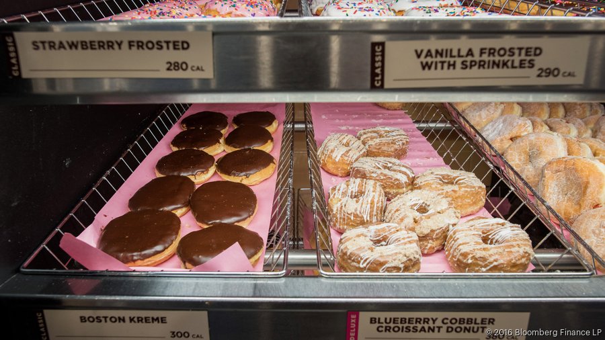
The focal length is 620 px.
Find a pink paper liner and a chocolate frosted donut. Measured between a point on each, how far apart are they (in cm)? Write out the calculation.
Pink paper liner: pixel (186, 218), depth ~ 77.6 cm
Chocolate frosted donut: pixel (218, 244), depth ~ 67.2 cm
Difference across the image ~ 5.7 cm
Depth difference = 77.6 - 67.2 = 10.4 cm
Distance = sqrt(difference across the image**2 + depth difference**2) = sqrt(5.7**2 + 10.4**2) = 11.9 cm
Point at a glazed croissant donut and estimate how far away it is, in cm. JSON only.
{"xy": [488, 246], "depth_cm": 64.1}
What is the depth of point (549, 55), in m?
0.44
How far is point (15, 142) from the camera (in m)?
0.57
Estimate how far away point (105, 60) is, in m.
0.45
